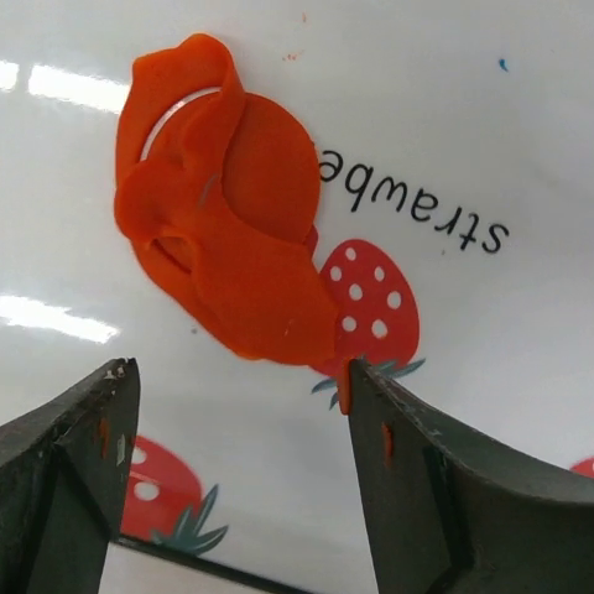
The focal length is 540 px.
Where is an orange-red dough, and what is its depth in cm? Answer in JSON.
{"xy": [218, 197], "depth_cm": 18.7}
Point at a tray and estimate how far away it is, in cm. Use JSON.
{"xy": [524, 129], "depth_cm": 19.1}
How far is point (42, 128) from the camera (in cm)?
18.5
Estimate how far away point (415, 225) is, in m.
0.20
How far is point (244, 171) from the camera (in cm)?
19.0
